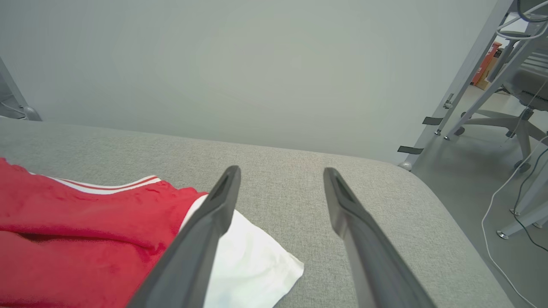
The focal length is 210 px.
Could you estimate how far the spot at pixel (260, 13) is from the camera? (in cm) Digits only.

41.6

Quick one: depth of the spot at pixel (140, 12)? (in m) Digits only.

0.436

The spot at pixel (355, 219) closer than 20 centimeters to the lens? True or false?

True

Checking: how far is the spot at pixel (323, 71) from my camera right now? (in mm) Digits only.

472

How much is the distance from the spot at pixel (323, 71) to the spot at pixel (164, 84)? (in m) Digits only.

0.396

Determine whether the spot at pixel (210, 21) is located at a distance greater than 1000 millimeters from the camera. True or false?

False

